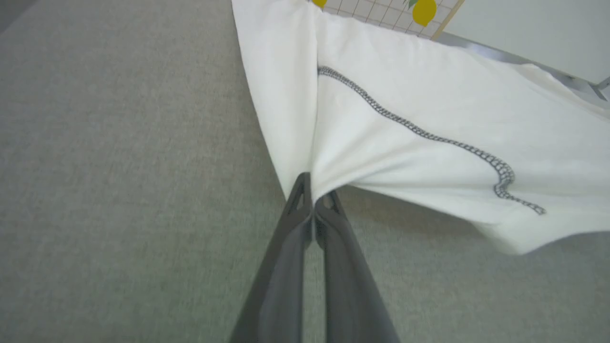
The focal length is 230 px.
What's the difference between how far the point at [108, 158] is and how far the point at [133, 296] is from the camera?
0.032 m
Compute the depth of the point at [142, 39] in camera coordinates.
0.215 m
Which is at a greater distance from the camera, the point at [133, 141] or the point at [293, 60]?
The point at [293, 60]
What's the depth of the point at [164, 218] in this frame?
0.143 m
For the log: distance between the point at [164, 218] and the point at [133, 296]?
0.044 m
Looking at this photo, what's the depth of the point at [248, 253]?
0.141 m
